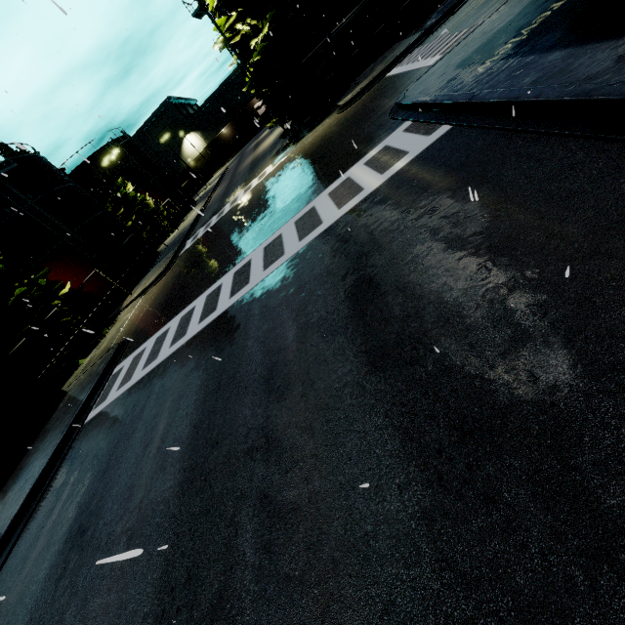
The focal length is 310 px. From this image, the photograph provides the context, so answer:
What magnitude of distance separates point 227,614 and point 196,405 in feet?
12.6

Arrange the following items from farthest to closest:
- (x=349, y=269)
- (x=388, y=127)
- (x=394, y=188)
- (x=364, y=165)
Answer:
1. (x=388, y=127)
2. (x=364, y=165)
3. (x=394, y=188)
4. (x=349, y=269)

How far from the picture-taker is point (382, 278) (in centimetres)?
525

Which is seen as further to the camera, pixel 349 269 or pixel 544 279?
pixel 349 269

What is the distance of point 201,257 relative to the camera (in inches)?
673

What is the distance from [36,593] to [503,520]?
8345 mm

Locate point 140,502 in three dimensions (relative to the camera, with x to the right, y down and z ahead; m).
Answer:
(-3.09, 3.40, 5.59)

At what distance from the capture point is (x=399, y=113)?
34.1 ft

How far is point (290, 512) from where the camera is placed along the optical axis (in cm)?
353

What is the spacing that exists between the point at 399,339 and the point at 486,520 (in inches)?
84.6

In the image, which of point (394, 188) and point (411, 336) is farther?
point (394, 188)

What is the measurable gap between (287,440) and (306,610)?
175 centimetres

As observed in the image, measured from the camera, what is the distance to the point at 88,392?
40.7ft

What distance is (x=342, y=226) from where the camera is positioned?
7.71 m

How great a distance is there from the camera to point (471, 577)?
2.25 m

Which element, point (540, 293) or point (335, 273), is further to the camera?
point (335, 273)

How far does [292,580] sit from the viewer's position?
3.04 meters

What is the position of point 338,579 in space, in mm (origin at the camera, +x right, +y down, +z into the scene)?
(231, 2384, 2789)

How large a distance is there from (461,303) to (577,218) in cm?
157

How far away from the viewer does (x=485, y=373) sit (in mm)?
3127

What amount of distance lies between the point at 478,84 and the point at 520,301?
6.65 meters

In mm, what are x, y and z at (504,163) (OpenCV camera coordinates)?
(3157, -2450, 5141)

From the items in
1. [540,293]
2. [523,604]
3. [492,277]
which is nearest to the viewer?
[523,604]
